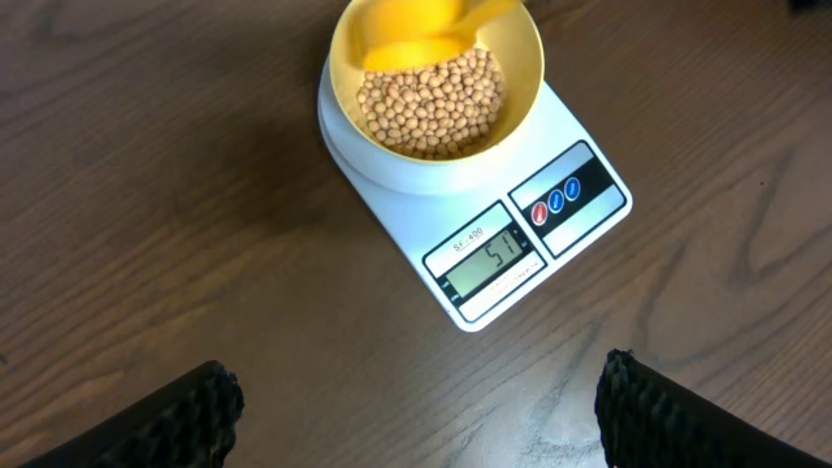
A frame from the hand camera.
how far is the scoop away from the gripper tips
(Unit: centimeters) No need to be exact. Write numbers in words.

seventeen centimetres

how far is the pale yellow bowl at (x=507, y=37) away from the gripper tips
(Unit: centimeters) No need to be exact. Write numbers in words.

twenty-four centimetres

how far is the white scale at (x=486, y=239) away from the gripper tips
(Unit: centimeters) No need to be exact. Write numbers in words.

nineteen centimetres

